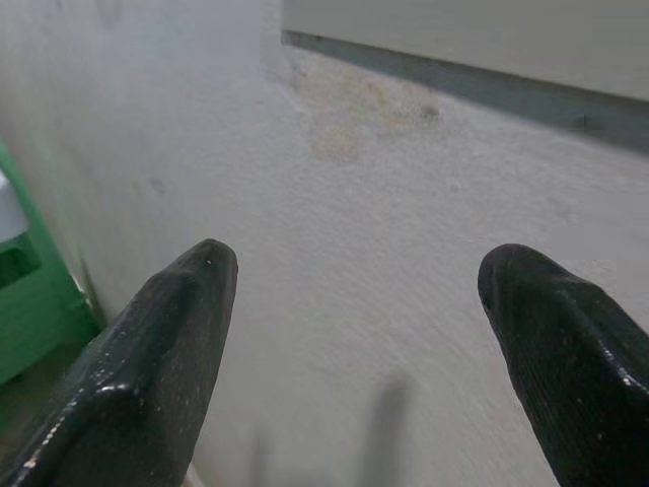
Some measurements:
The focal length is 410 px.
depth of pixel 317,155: 0.220 metres.
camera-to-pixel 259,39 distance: 0.230 metres.
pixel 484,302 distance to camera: 0.103 metres.
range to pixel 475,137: 0.148 metres.
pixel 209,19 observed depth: 0.264 metres.
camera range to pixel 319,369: 0.288 metres.
